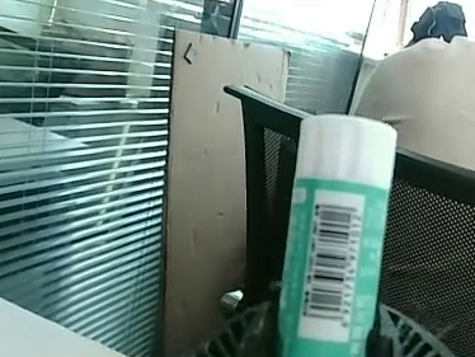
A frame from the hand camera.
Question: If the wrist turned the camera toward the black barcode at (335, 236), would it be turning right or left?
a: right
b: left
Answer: a

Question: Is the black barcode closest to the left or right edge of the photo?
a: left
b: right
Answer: b

